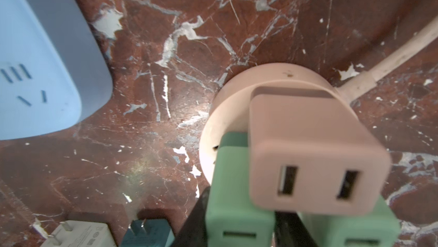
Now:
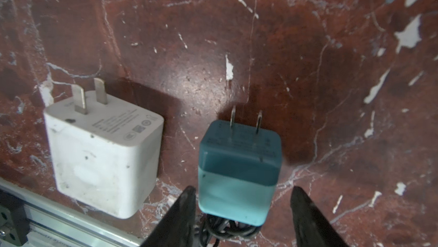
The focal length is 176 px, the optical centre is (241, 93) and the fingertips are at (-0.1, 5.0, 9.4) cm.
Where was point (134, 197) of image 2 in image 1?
out of view
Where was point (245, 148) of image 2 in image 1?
[141, 241]
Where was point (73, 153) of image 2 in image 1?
out of view
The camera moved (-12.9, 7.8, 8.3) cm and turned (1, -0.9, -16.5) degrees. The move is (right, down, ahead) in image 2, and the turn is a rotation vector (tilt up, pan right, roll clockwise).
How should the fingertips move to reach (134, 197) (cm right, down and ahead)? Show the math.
Same point in image 1: out of view, so can't triangulate
Estimated depth ≈ 10.6 cm
Right of the camera ≈ -6.4 cm
Down from the camera ≈ 5.8 cm
Offset = (right, down, depth) − fingertips = (-6.4, 5.8, 10.6) − (-0.1, 5.0, 9.4) = (-6.3, 0.8, 1.2) cm
Between the fingers? no
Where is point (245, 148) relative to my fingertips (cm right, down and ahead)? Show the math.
Same point in image 1: (141, 241)
Lens distortion: small
With the camera's turn undone = (141, 241) rotated by (-1, 0.9, 16.5) degrees = (105, 210)
Parallax in x = 105 − 245 = -140 px
Pixels from centre = 105 − 241 = -136 px
Depth = (focal length × move right − pixels from centre × move ahead) / parallax = (176 × (-12.9) − (-136) × 8.3) / (-140) = (-2270.4 − (-1128.8)) / (-140) = -1141.6 / (-140) = 8.2 cm
Right of the camera ≈ 0.2 cm
Down from the camera ≈ 2.3 cm
Offset = (right, down, depth) − fingertips = (0.2, 2.3, 8.2) − (-0.1, 5.0, 9.4) = (0.3, -2.7, -1.2) cm
Between the fingers? no
